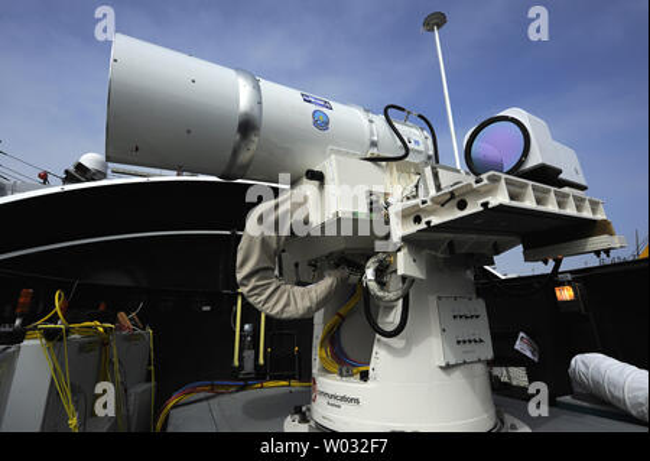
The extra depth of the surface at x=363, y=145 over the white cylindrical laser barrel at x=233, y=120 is 1.4 feet.
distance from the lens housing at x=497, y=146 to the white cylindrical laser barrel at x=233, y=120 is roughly 4.9 feet
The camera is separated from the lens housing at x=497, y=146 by 6.9 feet.
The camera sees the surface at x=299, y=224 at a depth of 7.6 feet.
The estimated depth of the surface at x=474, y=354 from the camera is 7.1 feet.
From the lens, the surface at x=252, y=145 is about 7.2 feet away.
